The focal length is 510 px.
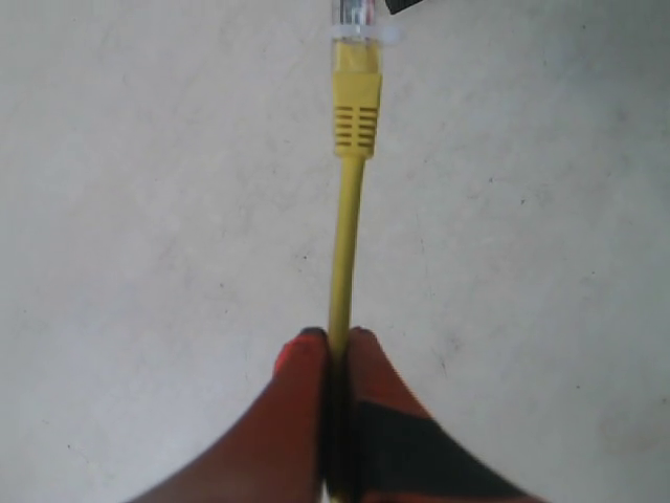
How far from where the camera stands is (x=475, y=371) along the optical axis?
25.6cm

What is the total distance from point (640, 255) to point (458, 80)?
0.120 m

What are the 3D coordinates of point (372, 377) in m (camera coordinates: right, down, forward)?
(0.007, 0.027, 0.092)

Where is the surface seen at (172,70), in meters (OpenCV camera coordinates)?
(-0.087, -0.085, 0.280)

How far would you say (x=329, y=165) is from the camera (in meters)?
0.267

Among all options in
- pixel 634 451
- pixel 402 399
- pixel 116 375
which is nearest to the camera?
pixel 402 399

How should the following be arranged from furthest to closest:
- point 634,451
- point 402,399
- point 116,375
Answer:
point 116,375 → point 634,451 → point 402,399

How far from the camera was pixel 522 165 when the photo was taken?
0.832 ft

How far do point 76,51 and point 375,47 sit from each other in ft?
0.795

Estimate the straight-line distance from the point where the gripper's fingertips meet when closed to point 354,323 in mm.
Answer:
147

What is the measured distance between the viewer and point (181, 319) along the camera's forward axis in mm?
278

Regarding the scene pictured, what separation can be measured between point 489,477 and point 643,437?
0.755 ft

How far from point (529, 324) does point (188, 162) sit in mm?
193

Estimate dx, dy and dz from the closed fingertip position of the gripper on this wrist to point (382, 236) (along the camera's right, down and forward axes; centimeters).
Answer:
(2.4, -2.8, 14.3)

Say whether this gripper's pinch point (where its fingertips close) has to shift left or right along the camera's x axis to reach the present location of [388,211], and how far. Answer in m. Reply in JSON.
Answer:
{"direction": "right", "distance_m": 0.027}

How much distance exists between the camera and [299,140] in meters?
0.269

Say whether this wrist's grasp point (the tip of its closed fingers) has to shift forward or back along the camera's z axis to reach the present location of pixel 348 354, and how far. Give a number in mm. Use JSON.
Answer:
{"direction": "back", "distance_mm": 18}

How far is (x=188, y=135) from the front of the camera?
0.913 feet

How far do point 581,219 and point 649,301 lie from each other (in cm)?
4.9

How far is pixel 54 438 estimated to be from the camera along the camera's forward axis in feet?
0.944

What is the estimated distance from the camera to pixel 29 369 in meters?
0.290

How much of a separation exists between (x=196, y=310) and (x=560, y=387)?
0.615 ft

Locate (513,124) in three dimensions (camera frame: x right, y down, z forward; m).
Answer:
(0.089, -0.051, 0.254)

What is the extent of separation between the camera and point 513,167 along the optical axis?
0.254m

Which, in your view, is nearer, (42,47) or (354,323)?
(354,323)

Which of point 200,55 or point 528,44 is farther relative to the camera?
point 200,55

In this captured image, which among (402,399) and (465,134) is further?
(465,134)
